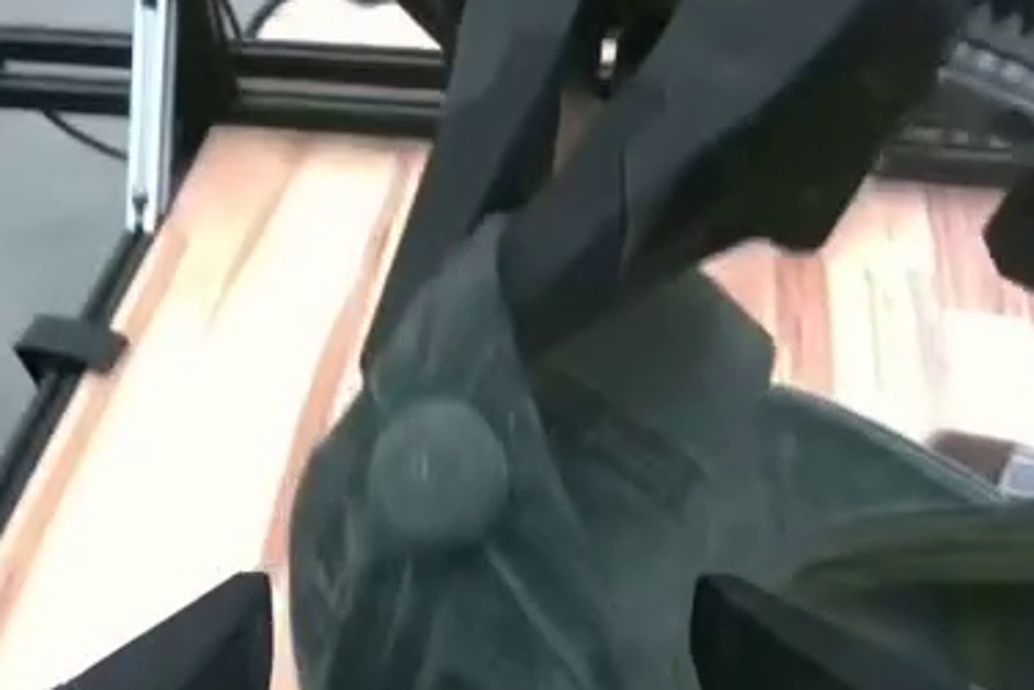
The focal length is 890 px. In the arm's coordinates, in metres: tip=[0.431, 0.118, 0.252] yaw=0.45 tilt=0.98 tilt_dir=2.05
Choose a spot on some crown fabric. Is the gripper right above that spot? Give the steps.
Crown fabric: pixel (466, 377)
Spot straight below the gripper: (485, 603)
Offset right in the image ≈ -0.002 m
Offset up in the image ≈ 0.021 m
Image right, in the arm's axes = (cos(yaw), sin(yaw)) = (cos(0.45), sin(0.45)) = (0.900, 0.435)
Image up, in the arm's axes = (-sin(yaw), cos(yaw)) = (-0.435, 0.900)
Move = offset right × image right + offset up × image up = -0.002 × (0.900, 0.435) + 0.021 × (-0.435, 0.900) = (-0.011, 0.018) m
New position = tip + move = (0.431, 0.118) + (-0.011, 0.018) = (0.420, 0.136) m
Length of the move = √((-0.011)² + 0.018²) = 0.021 m
Lined up (within 0.02 m)? 0.021 ≥ 0.02, so no
